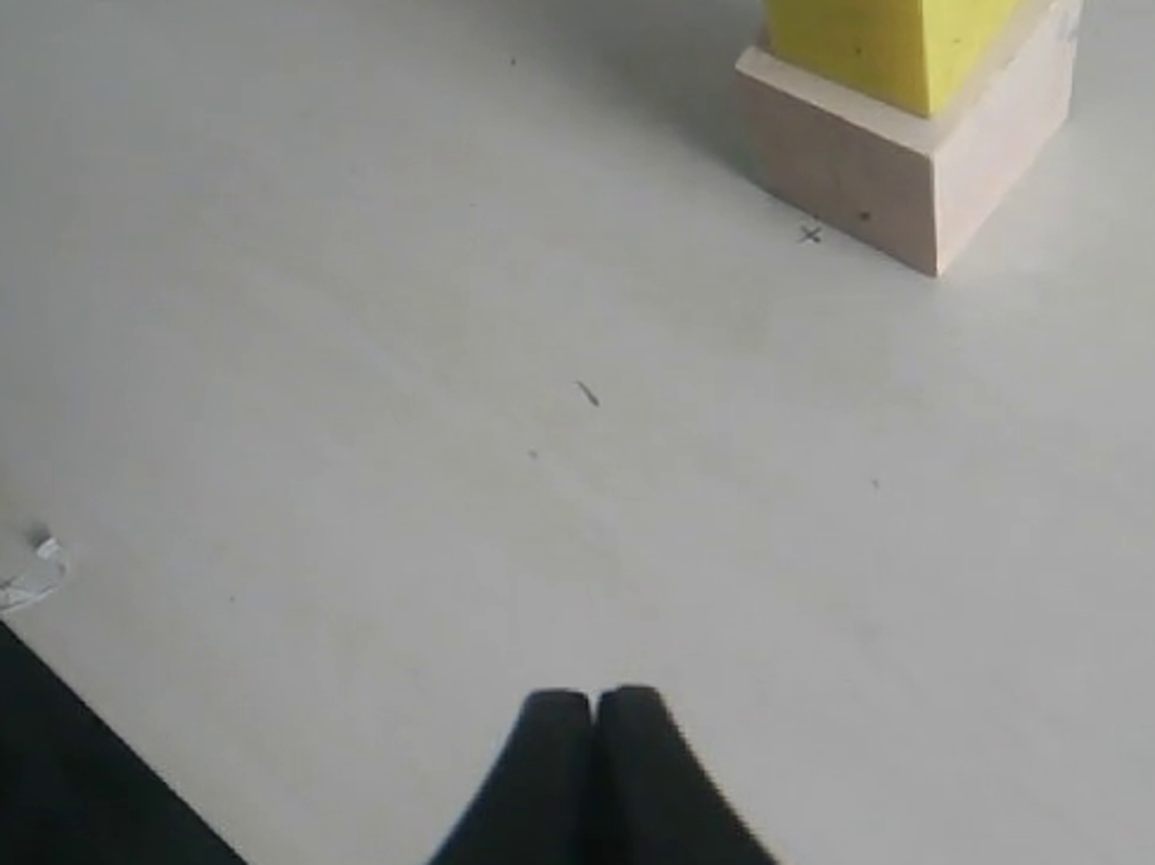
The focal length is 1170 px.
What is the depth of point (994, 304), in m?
0.426
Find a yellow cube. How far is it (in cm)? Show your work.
Location: (897, 24)
Opposite edges: (767, 22), (1004, 22)
Size in pixels = 1004 - 767 = 237 px
Physical size: about 7.3 cm
Distance = focal length * physical size / size in pixels = 1170 * 7.3 / 237 = 36.0 cm
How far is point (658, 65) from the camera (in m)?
0.508
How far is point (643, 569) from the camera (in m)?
0.430
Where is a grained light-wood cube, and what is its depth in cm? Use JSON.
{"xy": [907, 183], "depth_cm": 39.0}
